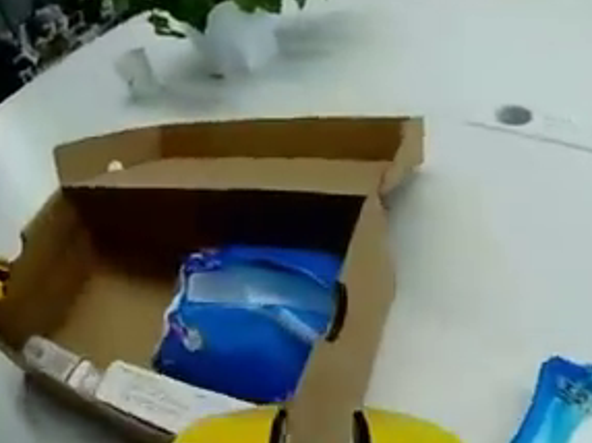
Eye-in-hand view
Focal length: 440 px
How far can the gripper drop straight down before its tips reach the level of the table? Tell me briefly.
I'd estimate 120 mm.
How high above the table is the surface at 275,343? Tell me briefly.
Its height is 55 mm.
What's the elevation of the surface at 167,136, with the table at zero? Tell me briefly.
It's 46 mm up.
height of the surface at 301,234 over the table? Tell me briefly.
Its height is 61 mm.
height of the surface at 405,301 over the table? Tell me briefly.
It's 0 mm up.
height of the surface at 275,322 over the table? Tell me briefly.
It's 60 mm up.
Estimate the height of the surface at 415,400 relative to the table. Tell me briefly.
It's 0 mm up.
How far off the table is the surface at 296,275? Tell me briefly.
It's 57 mm up.
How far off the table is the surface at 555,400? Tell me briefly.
It's 36 mm up.
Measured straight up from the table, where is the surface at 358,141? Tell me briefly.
Its height is 31 mm.
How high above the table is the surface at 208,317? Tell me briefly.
Its height is 62 mm.
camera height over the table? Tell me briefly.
It's 243 mm up.
